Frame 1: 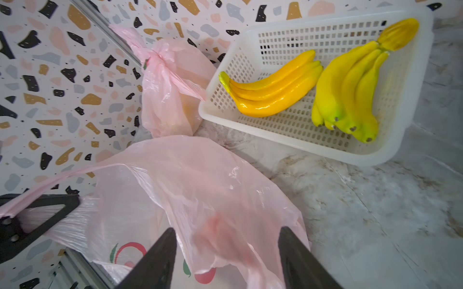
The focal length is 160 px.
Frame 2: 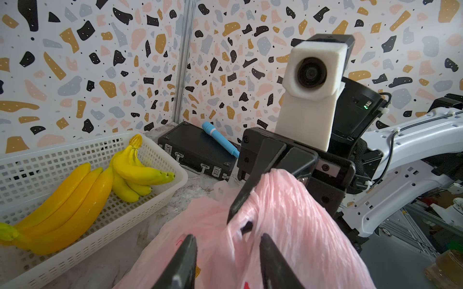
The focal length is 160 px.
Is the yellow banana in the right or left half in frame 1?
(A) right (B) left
(A)
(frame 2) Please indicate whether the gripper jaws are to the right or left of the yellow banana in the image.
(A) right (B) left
(A)
